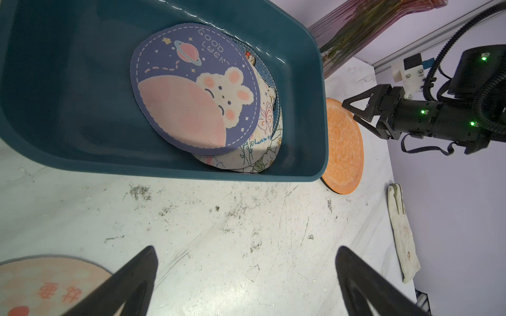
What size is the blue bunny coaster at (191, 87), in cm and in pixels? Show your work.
True size ≈ 17.3 cm
Opposite edges: (172, 27), (220, 154)
Size in pixels = √((220 − 172)² + (154 − 27)²) = 136 px
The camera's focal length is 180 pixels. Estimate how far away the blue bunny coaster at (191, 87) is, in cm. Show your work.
Depth = focal length × true size / size in pixels = 180 × 17.3 / 136 = 22.9 cm
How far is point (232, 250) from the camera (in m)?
0.254
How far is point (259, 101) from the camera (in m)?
0.284
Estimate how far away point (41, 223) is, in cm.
16.3
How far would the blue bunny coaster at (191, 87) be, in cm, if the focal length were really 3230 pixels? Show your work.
Depth = focal length × true size / size in pixels = 3230 × 17.3 / 136 = 410.9 cm
